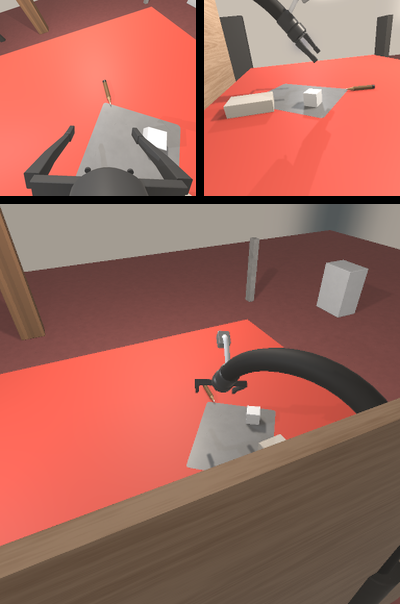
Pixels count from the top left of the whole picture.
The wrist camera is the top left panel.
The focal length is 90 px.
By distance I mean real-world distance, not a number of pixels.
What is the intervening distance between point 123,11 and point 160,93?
233.6 centimetres

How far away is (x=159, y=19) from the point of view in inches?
19.03

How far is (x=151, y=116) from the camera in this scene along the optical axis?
0.920 feet

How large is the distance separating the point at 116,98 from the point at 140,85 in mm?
104

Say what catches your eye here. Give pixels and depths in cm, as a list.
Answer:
- cube (156, 137): 21.8 cm
- marker (107, 90): 32.6 cm

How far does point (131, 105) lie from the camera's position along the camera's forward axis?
1.000ft

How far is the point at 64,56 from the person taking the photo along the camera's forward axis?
1.529 feet

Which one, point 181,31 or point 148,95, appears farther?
point 181,31

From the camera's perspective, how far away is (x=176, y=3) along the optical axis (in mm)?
1644

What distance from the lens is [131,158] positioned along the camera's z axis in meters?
0.243

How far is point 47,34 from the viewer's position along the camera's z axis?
72.48 inches

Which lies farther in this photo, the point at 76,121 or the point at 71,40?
the point at 71,40

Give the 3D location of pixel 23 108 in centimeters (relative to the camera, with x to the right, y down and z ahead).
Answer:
(-31.1, 4.3, 36.5)

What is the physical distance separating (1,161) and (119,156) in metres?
0.384

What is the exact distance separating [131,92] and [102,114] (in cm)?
13.3

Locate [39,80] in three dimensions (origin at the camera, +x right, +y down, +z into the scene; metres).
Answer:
(-0.278, -0.081, 0.418)

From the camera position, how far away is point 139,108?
0.971 feet

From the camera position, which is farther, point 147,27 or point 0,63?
point 0,63
